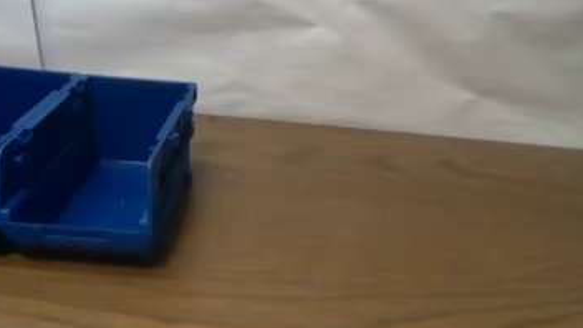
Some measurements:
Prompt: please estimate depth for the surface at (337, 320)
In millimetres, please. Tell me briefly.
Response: Seen from the camera, the surface at (337, 320) lies at a depth of 321 millimetres.

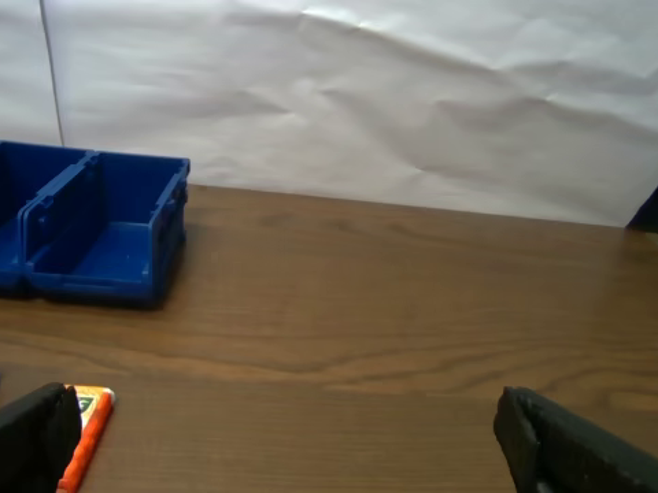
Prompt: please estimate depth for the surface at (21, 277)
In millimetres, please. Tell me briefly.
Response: Seen from the camera, the surface at (21, 277) lies at a depth of 315 millimetres.

